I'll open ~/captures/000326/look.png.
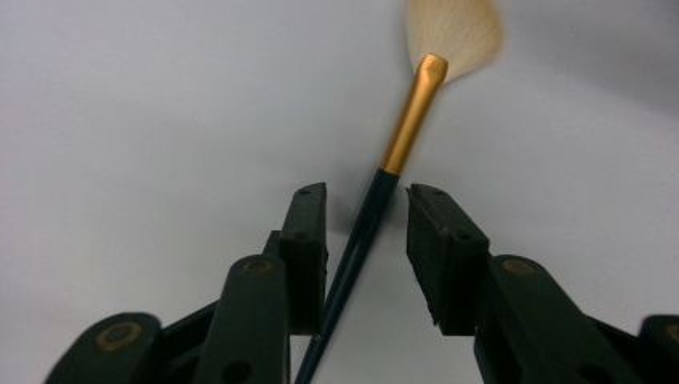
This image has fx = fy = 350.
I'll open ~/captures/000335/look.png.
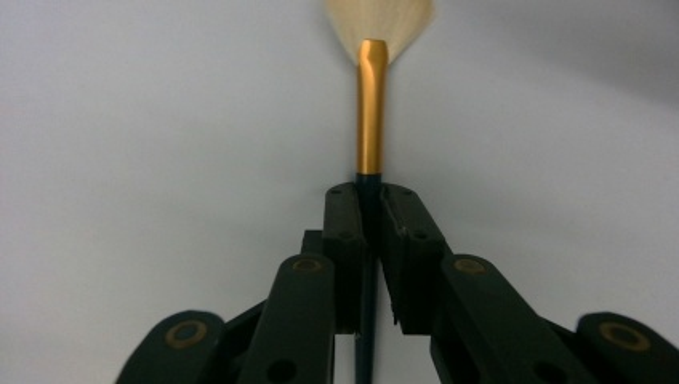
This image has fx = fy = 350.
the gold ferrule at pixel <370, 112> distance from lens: 92 mm
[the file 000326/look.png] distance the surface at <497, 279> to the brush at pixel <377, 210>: 49 mm
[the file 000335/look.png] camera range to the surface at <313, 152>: 100 mm
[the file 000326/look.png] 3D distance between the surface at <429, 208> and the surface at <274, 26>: 68 mm
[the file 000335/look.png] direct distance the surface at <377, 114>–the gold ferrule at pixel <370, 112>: 2 mm
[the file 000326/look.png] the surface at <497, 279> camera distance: 64 mm
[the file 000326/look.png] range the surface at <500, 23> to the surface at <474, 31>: 7 mm
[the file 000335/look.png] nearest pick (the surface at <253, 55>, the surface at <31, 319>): The surface at <253, 55>
